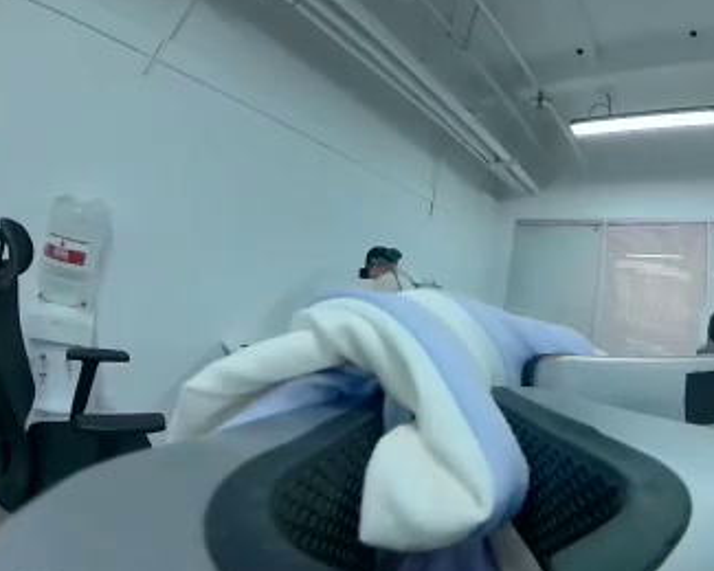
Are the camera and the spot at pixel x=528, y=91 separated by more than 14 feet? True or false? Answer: false
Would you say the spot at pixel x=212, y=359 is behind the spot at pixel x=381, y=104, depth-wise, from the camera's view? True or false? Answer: false
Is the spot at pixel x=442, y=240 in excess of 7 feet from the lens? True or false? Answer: true
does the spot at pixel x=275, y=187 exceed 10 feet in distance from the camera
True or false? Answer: false
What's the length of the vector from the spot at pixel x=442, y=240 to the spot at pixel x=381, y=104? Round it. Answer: roughly 4 feet
